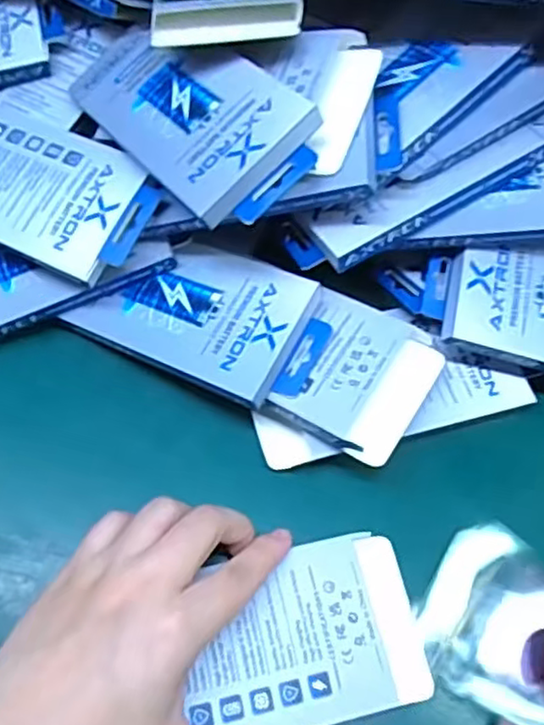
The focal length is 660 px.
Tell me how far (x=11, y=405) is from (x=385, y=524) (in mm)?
213

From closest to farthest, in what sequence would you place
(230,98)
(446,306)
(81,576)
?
(81,576), (230,98), (446,306)

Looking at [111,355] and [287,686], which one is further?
[111,355]

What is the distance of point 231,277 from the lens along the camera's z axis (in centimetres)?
37.3

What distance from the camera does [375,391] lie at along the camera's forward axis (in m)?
0.349

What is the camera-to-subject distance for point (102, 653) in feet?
0.857

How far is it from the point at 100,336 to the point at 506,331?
22.3 centimetres

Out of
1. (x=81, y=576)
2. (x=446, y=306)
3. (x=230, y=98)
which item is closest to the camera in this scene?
(x=81, y=576)

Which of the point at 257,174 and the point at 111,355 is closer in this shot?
the point at 257,174

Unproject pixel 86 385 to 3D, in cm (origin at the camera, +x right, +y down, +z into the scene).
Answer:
(-10.2, 1.2, 36.3)

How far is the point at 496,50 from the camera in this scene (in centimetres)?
35.9

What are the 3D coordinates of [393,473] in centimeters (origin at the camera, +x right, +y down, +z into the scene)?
(6.8, 6.2, 37.4)

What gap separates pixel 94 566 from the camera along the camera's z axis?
0.973ft

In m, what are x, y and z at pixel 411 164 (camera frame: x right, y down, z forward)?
(0.074, -0.106, 0.353)

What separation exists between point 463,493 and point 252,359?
0.145m

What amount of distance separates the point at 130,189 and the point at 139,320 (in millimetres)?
71

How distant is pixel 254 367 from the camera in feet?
1.128

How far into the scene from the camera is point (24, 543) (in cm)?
33.3

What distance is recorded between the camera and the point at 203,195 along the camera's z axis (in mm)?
320

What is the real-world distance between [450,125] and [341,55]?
69 millimetres

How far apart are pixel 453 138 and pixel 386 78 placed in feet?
0.173

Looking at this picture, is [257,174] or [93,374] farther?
[93,374]

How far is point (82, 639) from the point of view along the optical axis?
0.267 m
